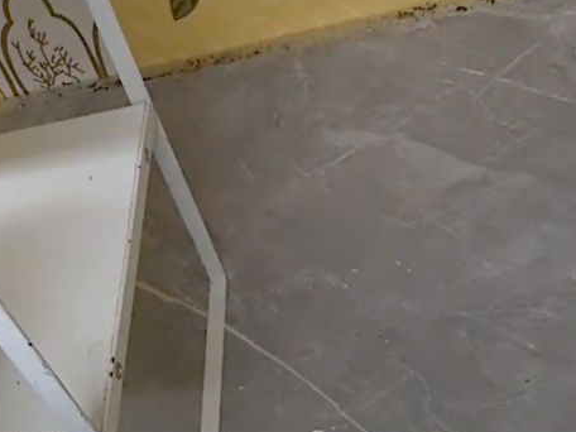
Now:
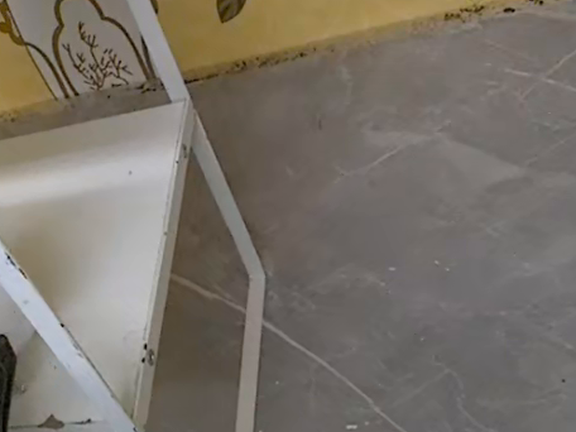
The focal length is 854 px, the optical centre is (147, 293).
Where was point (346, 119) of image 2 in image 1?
[303, 118]
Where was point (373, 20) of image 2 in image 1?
[326, 18]
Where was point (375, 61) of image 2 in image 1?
[330, 59]
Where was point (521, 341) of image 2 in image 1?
[483, 342]
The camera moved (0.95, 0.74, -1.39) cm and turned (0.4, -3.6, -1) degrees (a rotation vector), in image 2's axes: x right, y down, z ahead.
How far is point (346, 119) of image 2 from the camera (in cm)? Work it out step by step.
Same point in image 1: (303, 118)
Lens distortion: small, but non-square pixels can throw off triangulation
Depth by eye ~ 67.8 cm
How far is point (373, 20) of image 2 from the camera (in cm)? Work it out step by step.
Same point in image 1: (326, 18)
Lens distortion: small, but non-square pixels can throw off triangulation
Depth by eye ~ 74.8 cm
